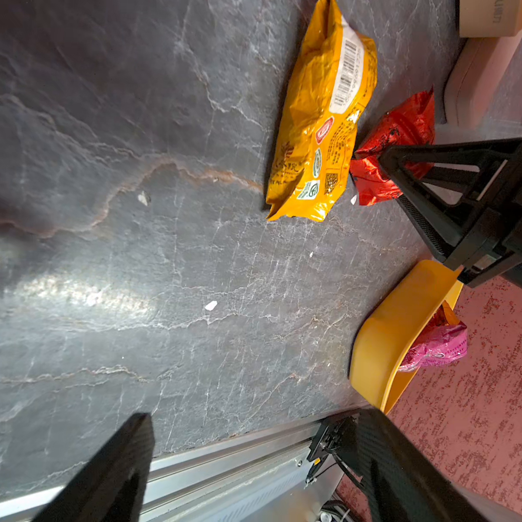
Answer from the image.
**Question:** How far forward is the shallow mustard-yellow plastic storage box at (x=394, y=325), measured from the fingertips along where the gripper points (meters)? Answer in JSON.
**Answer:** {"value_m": 0.246}

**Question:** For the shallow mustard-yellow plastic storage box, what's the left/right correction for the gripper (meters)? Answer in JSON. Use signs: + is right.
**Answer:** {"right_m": 0.184}

